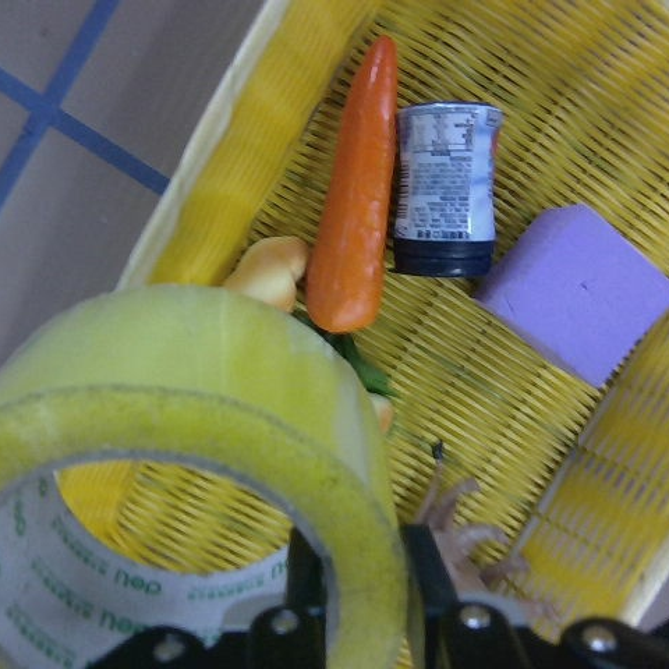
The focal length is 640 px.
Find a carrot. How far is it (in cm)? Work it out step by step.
Pixel: (343, 282)
Opposite edges: (339, 332), (367, 54)
Span in the image = √((367 − 339)² + (332 − 54)²) = 279 px
Actual span ≈ 13.0 cm
Distance from the camera = focal length × actual span ÷ span in the image = 640 × 13.0 ÷ 279 = 29.8 cm
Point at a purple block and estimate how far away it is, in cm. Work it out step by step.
Pixel: (581, 296)
Opposite edges: (518, 240), (635, 342)
Span in the image = √((635 − 518)² + (342 − 240)²) = 155 px
Actual span ≈ 7.2 cm
Distance from the camera = focal length × actual span ÷ span in the image = 640 × 7.2 ÷ 155 = 29.7 cm
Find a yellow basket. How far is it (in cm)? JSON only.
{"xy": [625, 96], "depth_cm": 32.1}
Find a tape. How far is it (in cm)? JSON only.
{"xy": [186, 375], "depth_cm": 12.4}
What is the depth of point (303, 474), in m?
0.125
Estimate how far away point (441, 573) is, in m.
0.133
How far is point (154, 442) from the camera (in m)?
0.121
